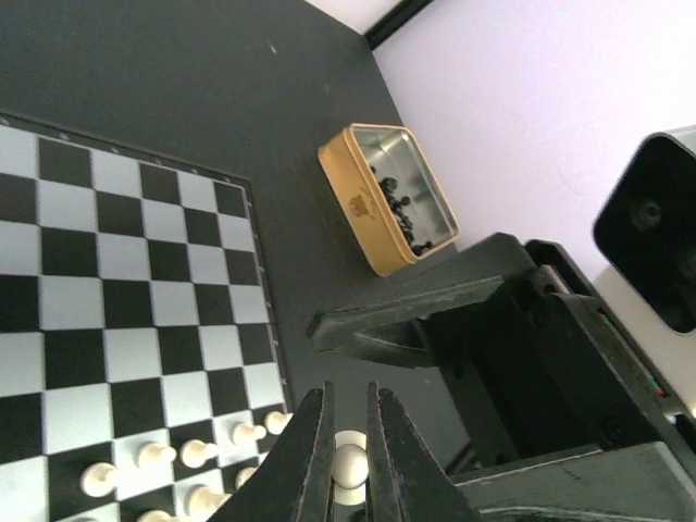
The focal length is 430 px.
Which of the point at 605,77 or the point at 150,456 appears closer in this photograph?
the point at 150,456

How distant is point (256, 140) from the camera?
17.79 inches

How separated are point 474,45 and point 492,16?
0.166 ft

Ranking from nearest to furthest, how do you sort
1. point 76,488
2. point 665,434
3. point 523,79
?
point 665,434, point 76,488, point 523,79

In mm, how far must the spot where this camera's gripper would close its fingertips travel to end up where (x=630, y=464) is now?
71

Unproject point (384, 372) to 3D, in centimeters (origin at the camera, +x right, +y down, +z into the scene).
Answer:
(3.8, 11.8, 46.6)

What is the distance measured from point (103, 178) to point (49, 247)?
0.211 feet

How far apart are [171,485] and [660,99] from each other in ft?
2.488

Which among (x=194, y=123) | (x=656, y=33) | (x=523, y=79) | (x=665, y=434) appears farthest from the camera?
(x=523, y=79)

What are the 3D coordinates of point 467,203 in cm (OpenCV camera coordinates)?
(21.6, -11.0, 78.3)

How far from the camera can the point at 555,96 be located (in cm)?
68.8

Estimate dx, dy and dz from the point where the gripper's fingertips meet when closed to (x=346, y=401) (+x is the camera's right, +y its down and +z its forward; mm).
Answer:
(-4, 98, 310)

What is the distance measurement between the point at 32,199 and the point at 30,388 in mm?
110

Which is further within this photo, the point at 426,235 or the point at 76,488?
the point at 426,235

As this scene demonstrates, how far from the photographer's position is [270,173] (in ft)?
1.474

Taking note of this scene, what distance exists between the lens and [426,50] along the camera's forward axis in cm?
80.9

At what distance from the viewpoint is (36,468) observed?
20.6 centimetres

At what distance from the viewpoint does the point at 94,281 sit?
25.9cm

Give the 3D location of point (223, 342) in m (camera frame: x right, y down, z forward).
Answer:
(-0.092, 0.057, 0.312)

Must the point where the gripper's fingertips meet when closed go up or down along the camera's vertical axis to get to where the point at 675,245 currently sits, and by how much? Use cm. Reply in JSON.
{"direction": "up", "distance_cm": 3.8}

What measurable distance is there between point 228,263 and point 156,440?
0.141m

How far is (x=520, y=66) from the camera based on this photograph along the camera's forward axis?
0.715m

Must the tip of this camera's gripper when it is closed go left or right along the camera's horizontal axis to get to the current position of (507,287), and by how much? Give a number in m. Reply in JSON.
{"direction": "right", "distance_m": 0.053}

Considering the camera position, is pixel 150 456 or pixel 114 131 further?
pixel 114 131

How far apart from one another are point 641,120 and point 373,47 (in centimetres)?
50.3

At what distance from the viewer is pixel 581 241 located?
684 mm

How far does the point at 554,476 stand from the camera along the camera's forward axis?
0.102 m
